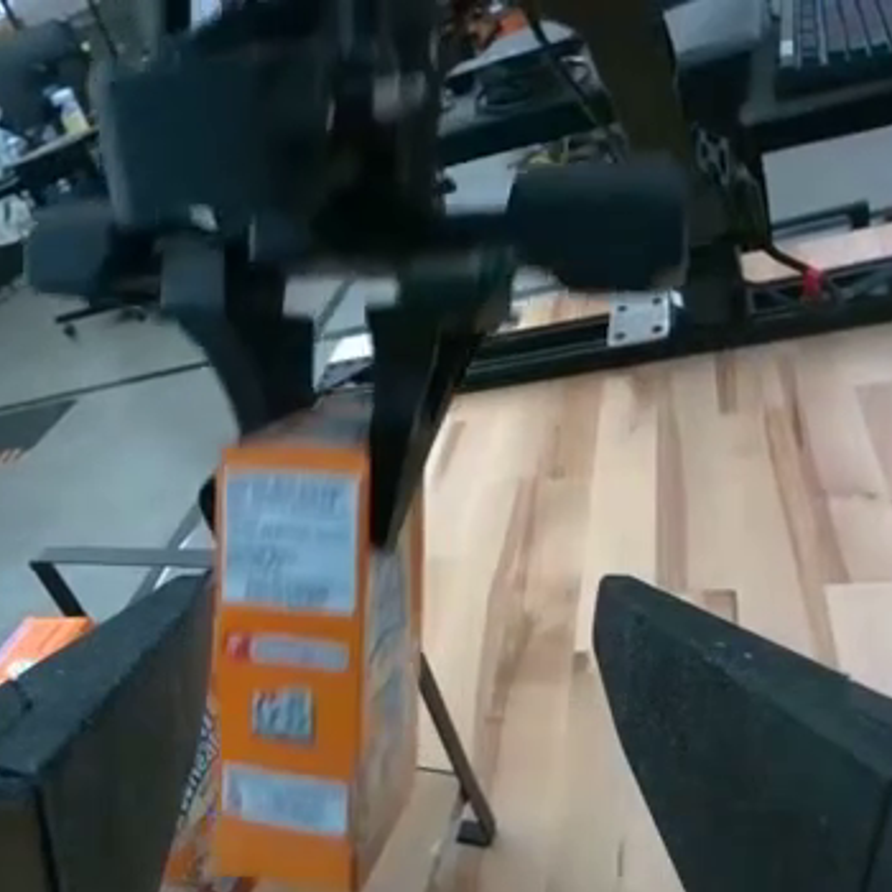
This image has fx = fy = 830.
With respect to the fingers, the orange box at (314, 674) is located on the left.
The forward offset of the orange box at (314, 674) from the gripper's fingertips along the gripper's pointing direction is 9.2 centimeters.
